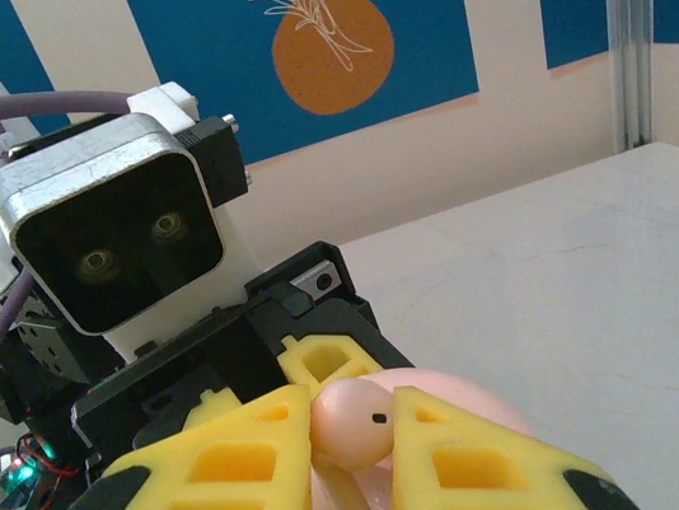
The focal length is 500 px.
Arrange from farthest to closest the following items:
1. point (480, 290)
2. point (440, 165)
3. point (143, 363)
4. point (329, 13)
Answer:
point (440, 165) → point (329, 13) → point (480, 290) → point (143, 363)

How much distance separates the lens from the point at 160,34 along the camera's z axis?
59.8cm

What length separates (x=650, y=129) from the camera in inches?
29.12

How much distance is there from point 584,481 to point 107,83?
67.7 cm

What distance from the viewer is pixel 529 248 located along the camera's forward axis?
1.772ft

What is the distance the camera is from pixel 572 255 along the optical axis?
1.665ft

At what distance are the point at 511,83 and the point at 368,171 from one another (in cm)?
24.2

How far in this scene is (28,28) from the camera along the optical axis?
0.573 m

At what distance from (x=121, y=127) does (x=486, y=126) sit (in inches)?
26.44

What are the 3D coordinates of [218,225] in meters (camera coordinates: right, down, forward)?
(-0.033, -0.008, 0.138)

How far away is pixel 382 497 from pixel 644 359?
0.349m

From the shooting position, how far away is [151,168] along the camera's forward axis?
0.391 feet

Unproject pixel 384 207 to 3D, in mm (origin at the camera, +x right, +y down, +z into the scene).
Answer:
(68, -71, 746)

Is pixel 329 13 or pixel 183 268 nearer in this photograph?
pixel 183 268

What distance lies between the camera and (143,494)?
0.059 meters

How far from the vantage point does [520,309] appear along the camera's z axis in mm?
455

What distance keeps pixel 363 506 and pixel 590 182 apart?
2.130 feet

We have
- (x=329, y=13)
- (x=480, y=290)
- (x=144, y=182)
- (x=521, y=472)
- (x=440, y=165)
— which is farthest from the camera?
(x=440, y=165)

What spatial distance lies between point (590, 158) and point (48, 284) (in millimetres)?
822

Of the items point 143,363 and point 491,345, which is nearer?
point 143,363

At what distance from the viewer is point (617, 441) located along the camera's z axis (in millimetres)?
315

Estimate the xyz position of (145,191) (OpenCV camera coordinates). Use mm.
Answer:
(-47, -15, 121)

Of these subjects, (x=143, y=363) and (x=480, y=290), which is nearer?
(x=143, y=363)
